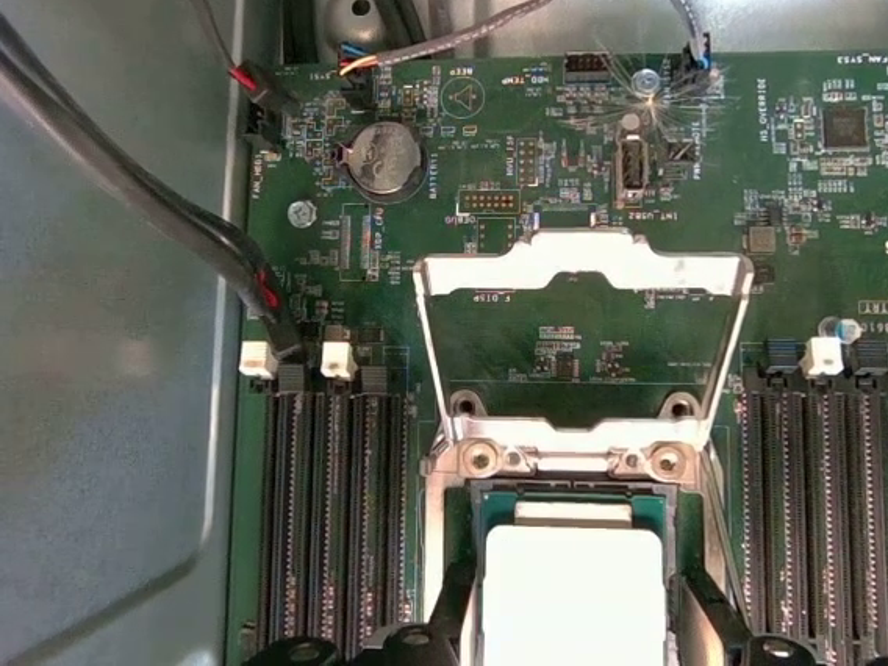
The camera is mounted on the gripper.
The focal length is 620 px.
Q: Distance of the chip located at column 846, row 133 relative to the motherboard located at column 838, row 169?
A: 0.4 in
Q: The chip located at column 846, row 133 — how wide is it in reality?
A: 0.4 in
